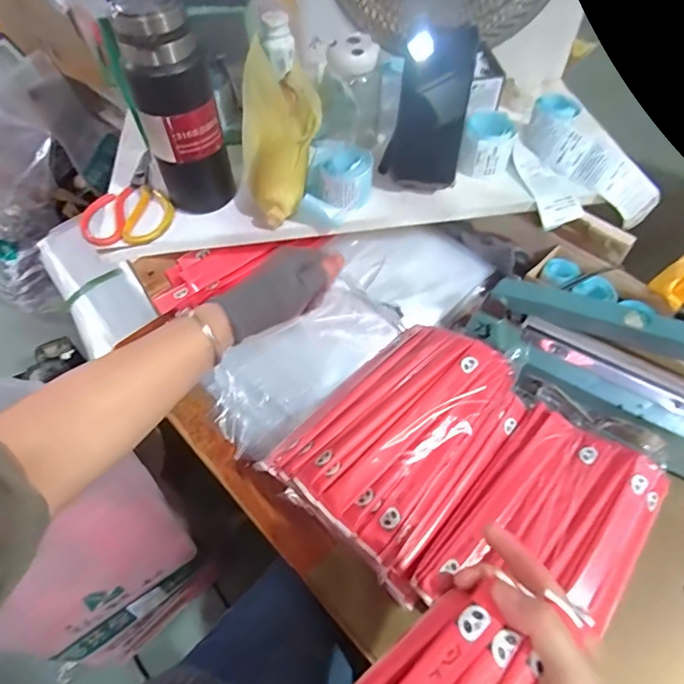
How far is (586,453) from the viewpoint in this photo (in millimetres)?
472

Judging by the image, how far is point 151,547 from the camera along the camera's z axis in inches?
25.18

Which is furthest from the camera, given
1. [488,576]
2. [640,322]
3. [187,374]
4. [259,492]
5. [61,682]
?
[61,682]

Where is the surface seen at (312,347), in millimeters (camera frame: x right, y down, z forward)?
(-34, 6, 541)

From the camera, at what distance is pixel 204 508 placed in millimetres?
866

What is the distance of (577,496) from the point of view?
1.466 ft

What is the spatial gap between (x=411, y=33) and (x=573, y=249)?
14.55 inches

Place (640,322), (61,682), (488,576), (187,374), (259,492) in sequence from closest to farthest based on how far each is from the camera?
(488,576) < (187,374) < (640,322) < (259,492) < (61,682)

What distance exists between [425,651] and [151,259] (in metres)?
0.501

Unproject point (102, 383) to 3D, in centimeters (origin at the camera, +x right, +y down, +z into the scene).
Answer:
(-17.7, 3.1, 34.4)

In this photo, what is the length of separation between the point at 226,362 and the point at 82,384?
235mm

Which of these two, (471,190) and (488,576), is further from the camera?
(471,190)

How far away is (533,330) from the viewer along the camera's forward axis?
518 mm

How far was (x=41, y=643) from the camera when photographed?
1.971 feet

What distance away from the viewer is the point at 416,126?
1.897ft

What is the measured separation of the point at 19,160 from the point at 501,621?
134.1 cm

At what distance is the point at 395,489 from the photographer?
425 millimetres

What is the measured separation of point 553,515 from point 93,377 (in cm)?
41.9

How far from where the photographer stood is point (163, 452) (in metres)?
0.917

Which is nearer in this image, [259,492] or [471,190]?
[259,492]

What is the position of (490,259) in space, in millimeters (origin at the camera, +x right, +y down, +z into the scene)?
(199, -110, 623)

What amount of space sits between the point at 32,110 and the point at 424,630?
4.089 ft

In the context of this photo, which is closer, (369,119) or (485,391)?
(485,391)
